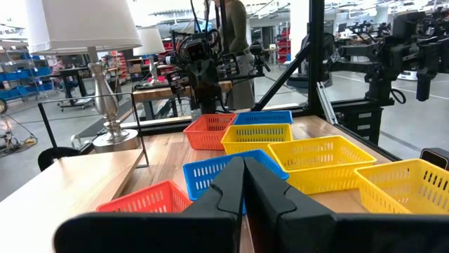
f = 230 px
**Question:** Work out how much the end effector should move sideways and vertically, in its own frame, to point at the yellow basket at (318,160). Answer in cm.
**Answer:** right by 18.9cm, down by 17.7cm

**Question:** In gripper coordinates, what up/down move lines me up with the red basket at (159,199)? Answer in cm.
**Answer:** down by 16.0cm

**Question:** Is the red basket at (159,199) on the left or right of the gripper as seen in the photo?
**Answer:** left

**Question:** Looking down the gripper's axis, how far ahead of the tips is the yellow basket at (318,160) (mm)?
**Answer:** 341mm

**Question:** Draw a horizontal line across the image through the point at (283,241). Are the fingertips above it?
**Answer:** yes

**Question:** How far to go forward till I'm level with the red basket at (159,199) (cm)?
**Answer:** 18.6cm

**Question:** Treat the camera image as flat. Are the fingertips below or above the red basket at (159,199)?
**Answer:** above

